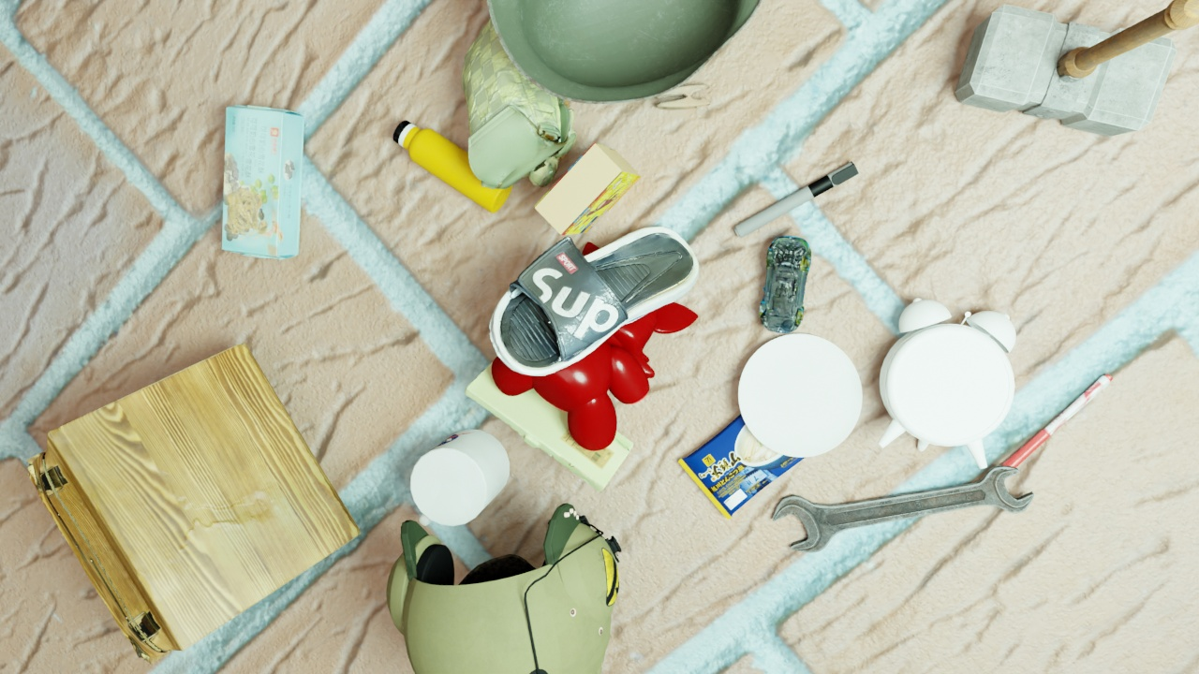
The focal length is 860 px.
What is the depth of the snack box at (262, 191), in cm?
102.6
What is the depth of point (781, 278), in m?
0.916
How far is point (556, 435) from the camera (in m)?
0.933
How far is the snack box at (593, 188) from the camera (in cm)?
91.2
